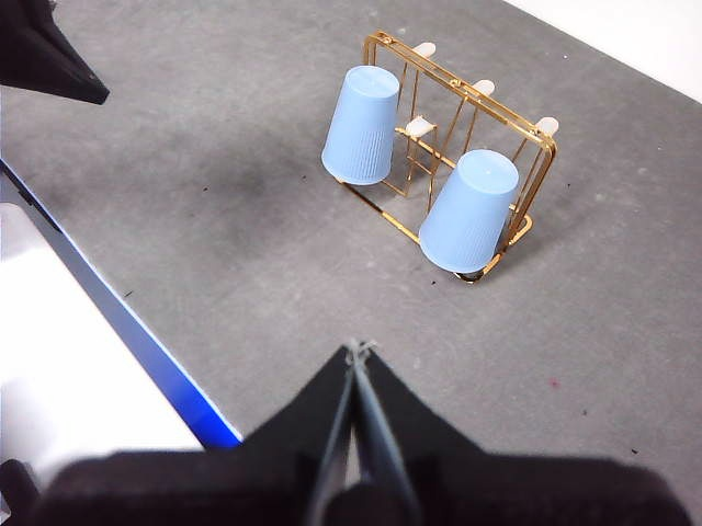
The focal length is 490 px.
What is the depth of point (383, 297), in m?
0.53
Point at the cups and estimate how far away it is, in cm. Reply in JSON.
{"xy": [361, 123], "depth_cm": 48.6}
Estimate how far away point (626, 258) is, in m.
0.58
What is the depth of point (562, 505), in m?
0.05
